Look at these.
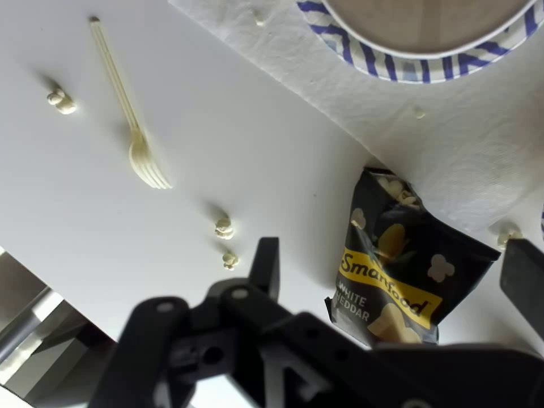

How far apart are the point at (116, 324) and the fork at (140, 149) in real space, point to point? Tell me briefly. roughly 326 millimeters
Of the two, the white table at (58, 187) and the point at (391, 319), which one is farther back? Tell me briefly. The white table at (58, 187) is the more distant one.
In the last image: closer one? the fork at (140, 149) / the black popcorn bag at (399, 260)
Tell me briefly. The black popcorn bag, I think.
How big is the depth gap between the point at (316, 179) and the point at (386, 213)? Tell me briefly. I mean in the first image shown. That's about 51 millimeters.
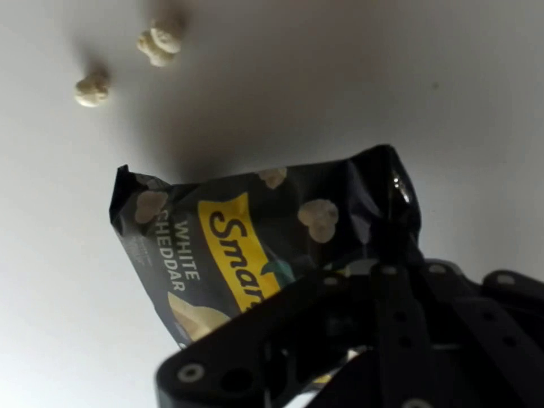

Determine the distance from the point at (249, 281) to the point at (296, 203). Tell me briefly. It comes to 41 millimeters.
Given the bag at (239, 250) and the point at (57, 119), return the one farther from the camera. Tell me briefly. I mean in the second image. The point at (57, 119), by depth.
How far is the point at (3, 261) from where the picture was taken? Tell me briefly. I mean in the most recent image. It's 333 millimeters away.
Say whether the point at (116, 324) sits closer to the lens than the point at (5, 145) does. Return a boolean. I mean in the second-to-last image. False
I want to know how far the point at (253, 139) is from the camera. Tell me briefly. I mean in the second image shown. 226 millimeters or so.
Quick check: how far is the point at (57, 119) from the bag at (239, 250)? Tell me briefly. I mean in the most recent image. Just about 151 millimeters.
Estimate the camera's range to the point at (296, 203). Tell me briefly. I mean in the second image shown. It's 161 millimeters away.
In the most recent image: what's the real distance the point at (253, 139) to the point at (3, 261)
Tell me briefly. Just about 233 millimeters.
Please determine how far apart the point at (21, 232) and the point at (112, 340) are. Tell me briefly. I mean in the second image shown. roughly 111 millimeters
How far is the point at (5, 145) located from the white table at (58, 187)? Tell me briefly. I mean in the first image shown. About 63 millimeters.
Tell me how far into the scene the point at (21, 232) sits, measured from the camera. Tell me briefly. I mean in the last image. It's roughly 310 millimeters from the lens.
